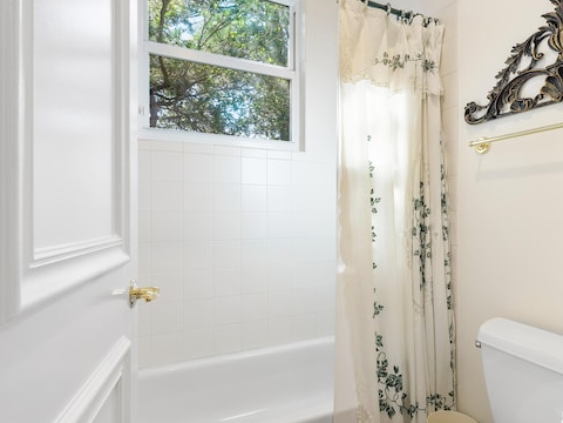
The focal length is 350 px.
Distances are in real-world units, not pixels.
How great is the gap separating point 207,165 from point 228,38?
75 centimetres

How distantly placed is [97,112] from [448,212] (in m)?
1.46

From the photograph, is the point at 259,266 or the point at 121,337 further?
the point at 259,266

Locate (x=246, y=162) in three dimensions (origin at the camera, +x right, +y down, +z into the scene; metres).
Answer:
(-0.18, -0.26, 1.90)

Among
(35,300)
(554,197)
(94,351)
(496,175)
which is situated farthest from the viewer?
(496,175)

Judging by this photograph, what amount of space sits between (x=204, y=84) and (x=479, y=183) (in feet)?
4.82

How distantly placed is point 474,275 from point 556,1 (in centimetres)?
103

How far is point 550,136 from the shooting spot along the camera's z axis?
1136 mm

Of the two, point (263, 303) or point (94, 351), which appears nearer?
point (94, 351)

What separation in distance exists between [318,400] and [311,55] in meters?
1.95

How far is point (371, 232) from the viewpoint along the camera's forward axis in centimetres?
142

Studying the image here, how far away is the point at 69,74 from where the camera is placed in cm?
44

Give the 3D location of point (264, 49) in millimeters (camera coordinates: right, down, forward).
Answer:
(-92, -941, 2066)

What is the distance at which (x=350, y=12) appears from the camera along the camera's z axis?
1441 millimetres

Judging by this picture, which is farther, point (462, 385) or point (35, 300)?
point (462, 385)

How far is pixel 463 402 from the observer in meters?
1.47

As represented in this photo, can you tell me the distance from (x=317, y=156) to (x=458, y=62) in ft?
2.84

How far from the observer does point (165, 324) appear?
5.79 ft

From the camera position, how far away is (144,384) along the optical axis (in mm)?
1666

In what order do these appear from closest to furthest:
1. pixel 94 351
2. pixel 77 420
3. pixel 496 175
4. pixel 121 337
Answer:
pixel 77 420
pixel 94 351
pixel 121 337
pixel 496 175

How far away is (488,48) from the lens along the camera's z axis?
1359 mm

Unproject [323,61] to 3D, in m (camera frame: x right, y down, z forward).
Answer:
(0.25, -0.89, 2.07)

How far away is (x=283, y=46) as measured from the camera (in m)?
2.11
